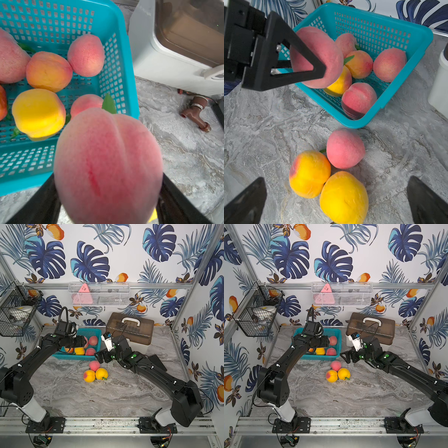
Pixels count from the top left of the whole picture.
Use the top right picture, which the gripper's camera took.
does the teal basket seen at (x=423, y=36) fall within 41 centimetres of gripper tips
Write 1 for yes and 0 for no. 1
